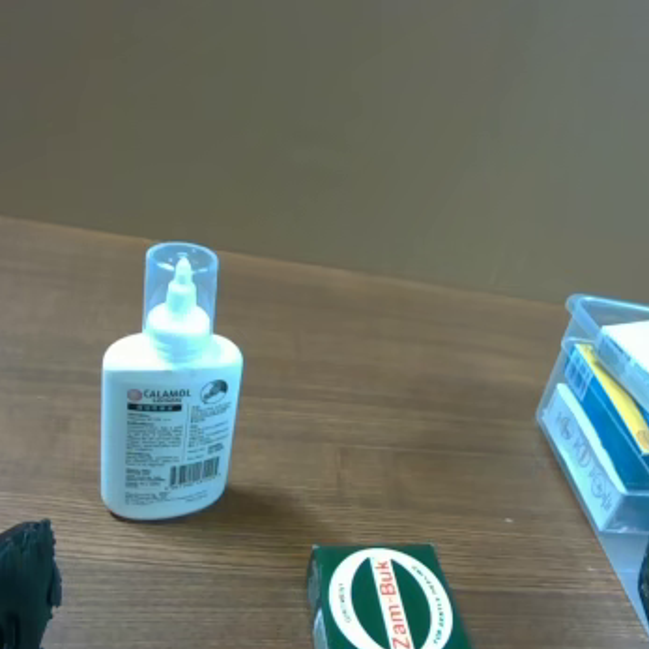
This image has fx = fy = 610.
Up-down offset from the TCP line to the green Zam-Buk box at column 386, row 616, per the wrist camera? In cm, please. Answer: Go 15.0 cm down.
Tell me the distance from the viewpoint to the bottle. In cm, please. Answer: 26.3 cm or so.
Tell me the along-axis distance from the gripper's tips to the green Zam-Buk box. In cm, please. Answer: Estimated 11.0 cm.
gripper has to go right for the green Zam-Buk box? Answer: Yes
